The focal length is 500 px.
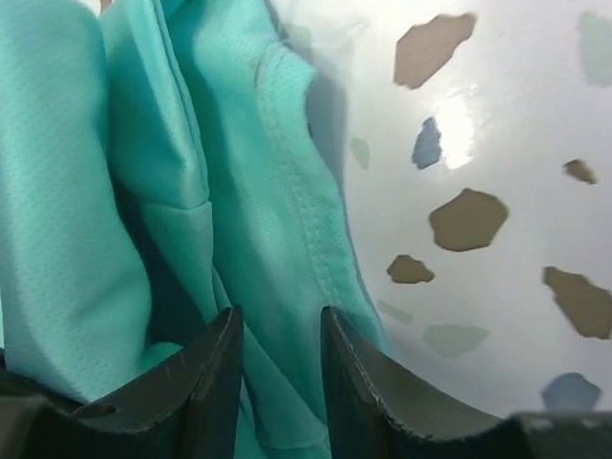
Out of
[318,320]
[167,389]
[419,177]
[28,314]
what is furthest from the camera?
[318,320]

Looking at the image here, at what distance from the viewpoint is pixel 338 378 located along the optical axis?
10.3 centimetres

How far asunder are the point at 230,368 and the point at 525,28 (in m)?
0.096

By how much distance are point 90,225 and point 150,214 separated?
0.098 ft

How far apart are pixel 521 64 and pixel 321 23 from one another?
0.161ft

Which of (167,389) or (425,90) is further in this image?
(425,90)

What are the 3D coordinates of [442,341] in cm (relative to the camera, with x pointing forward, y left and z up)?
(13.3, -3.7, -3.0)

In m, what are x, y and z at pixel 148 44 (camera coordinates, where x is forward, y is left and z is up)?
(0.130, 0.041, 0.048)

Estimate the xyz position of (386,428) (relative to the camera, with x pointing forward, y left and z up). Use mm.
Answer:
(62, -10, -25)

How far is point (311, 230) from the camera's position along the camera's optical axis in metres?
0.138

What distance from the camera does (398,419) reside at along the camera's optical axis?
0.067 meters

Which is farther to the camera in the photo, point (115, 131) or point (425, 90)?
point (115, 131)

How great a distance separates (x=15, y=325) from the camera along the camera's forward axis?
0.104 m

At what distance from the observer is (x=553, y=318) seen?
116mm

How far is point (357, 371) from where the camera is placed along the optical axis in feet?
0.304

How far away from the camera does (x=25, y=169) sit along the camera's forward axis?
0.352 feet

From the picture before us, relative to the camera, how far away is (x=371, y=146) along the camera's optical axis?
0.129 m

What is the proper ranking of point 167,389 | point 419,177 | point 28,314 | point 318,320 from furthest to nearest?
point 318,320, point 419,177, point 28,314, point 167,389

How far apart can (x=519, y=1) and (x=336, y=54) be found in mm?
43

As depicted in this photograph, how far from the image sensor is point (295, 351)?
0.150 meters

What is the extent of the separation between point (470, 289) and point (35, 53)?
117mm

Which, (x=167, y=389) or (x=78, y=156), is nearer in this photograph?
(x=167, y=389)

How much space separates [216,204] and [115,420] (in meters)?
0.089
